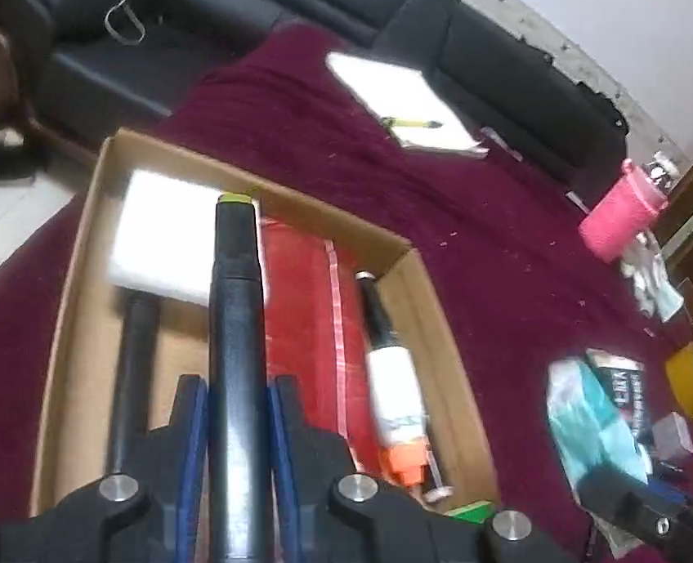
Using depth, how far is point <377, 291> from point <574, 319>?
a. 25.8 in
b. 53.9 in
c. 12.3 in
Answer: c
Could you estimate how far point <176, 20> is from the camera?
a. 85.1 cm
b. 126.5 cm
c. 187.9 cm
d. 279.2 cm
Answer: b
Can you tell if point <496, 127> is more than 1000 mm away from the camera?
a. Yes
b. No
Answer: a
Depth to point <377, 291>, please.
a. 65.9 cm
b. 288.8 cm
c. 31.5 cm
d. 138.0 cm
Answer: c
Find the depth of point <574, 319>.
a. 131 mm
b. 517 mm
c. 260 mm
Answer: b
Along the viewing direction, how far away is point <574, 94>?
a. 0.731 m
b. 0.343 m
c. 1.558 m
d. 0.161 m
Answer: c
